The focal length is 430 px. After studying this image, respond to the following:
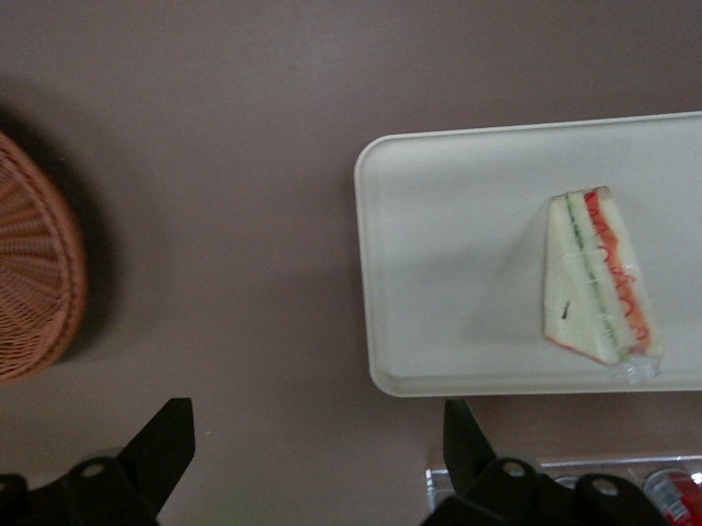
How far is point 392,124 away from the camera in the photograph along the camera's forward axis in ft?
1.182

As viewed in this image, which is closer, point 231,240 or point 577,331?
point 577,331

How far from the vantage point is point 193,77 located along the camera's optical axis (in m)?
0.360

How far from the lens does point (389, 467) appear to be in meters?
0.500

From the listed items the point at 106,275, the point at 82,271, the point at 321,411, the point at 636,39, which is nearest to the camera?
the point at 636,39

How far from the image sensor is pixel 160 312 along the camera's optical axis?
17.59 inches

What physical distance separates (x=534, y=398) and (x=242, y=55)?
434 millimetres

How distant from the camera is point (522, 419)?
0.459 meters

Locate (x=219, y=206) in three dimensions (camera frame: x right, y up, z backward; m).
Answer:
(-0.126, 0.058, -0.399)

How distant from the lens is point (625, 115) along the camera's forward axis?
1.122 ft

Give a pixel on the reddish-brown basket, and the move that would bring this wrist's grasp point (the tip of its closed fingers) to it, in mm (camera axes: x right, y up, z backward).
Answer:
(33, 273), offset (-315, 48, -268)

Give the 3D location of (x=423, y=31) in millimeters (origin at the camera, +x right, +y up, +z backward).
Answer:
(55, 187, -333)

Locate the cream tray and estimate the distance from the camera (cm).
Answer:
(451, 273), 40.3 cm

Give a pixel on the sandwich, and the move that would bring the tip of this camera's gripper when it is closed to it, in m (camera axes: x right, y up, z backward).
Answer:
[600,275], offset (0.204, 0.047, -0.165)

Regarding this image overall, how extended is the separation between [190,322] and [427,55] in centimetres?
34.3

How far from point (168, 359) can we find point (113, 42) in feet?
1.028

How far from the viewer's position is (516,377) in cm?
43.8

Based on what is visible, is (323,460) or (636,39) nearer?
(636,39)

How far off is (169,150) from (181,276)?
12.4cm

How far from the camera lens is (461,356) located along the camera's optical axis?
43.4 cm
